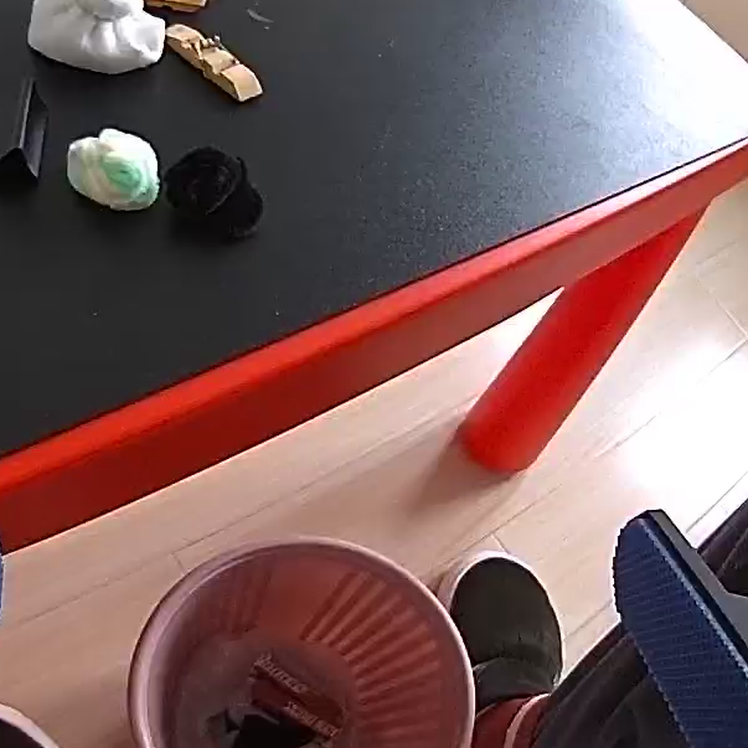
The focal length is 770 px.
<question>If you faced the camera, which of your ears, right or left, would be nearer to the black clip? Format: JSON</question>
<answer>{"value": "right"}</answer>
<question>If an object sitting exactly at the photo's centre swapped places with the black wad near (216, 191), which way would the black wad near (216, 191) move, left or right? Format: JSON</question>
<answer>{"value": "right"}</answer>
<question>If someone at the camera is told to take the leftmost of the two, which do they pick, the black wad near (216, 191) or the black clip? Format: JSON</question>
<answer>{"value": "the black clip"}</answer>
